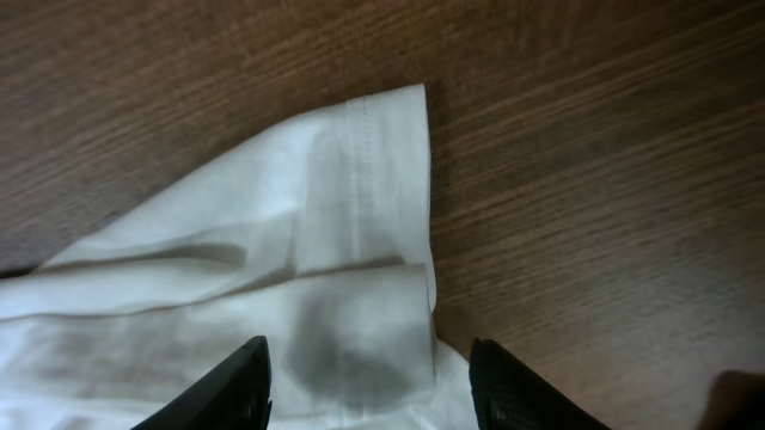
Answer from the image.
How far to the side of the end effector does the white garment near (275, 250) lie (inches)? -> 1.3 inches to the left
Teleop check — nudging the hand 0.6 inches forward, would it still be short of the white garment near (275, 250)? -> yes
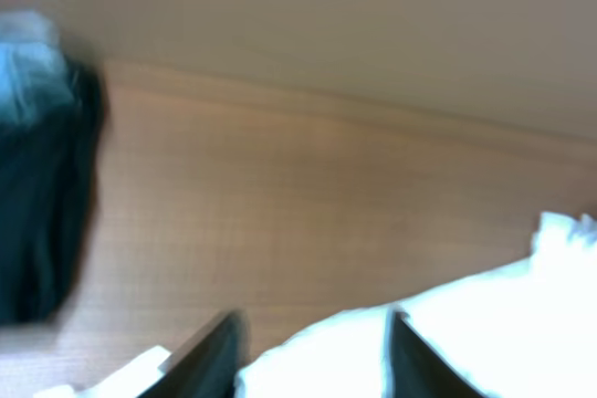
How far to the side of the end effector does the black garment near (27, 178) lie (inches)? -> 8.2 inches to the left
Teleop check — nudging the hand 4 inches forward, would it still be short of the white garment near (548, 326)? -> yes
